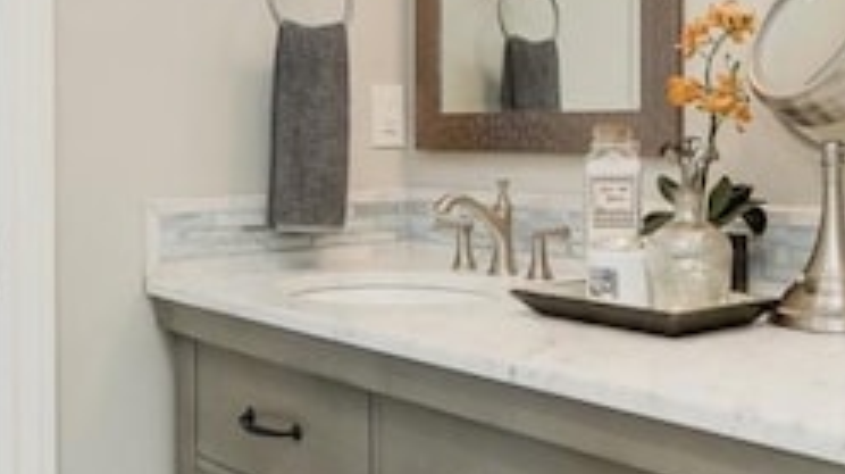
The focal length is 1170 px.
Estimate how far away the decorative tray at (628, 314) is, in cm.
140.9
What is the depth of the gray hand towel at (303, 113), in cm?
209.0
